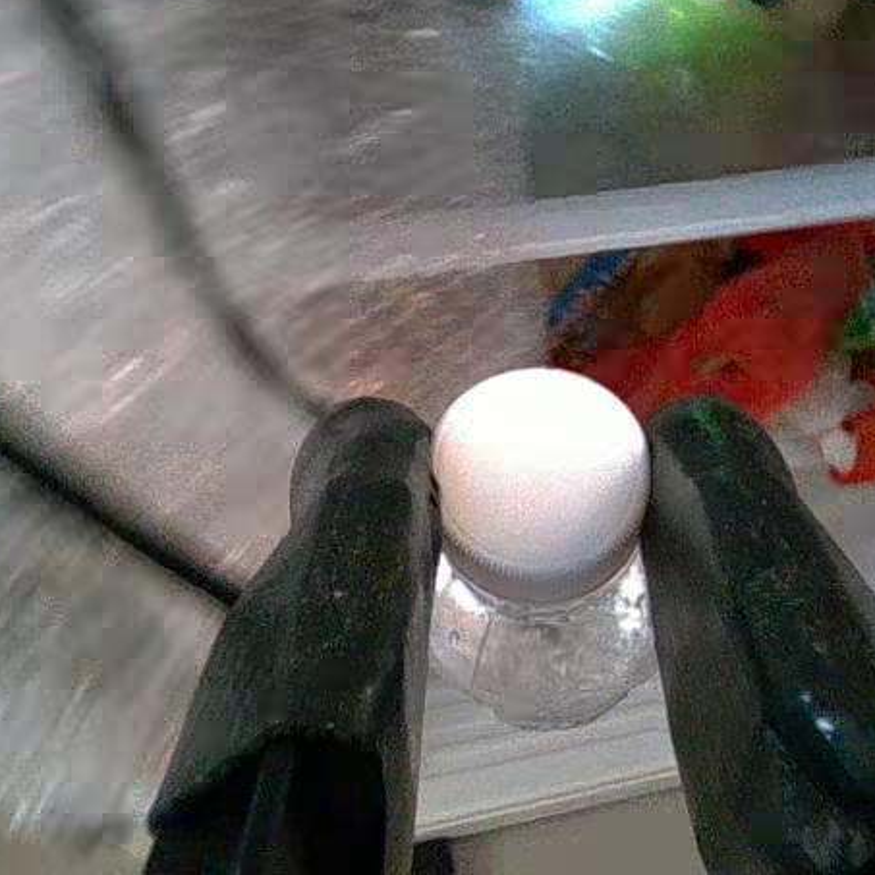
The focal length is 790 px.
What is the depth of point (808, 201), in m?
0.32
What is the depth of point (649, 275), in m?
0.42
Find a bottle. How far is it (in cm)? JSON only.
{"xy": [539, 624], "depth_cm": 9.9}
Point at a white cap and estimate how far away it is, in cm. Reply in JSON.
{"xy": [539, 451], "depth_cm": 9.2}
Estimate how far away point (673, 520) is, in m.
0.08
